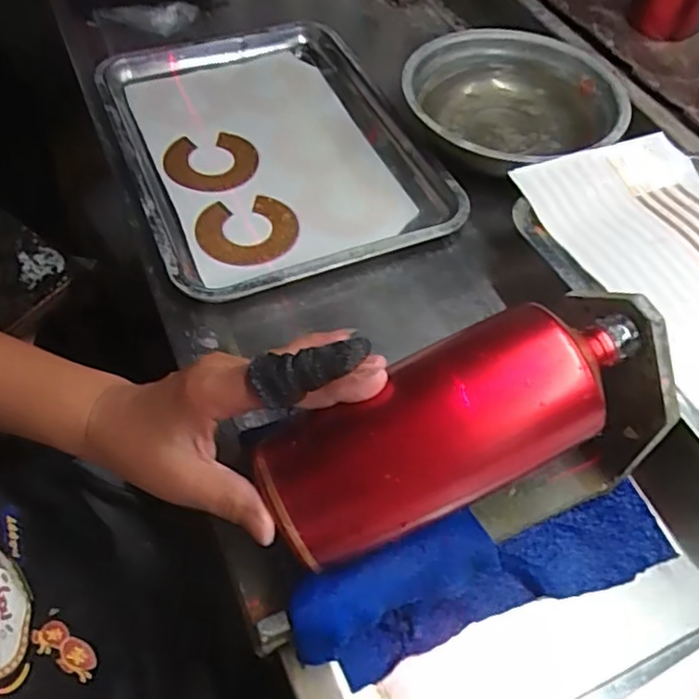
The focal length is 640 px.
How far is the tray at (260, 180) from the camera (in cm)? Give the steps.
Edges: (168, 279), (465, 192)
True size ≈ 29.2 cm
Size in the image = sqrt((465 - 168)^2 + (279 - 192)^2) = 309 px
Depth = focal length * true size / size in the image = 640 * 29.2 / 309 = 60.5 cm
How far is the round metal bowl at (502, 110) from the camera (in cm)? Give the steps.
Edges: (405, 98), (629, 99)
True size ≈ 21.1 cm
Size in the image = sqrt((629 - 405)^2 + (99 - 98)^2) = 224 px
Depth = focal length * true size / size in the image = 640 * 21.1 / 224 = 60.3 cm
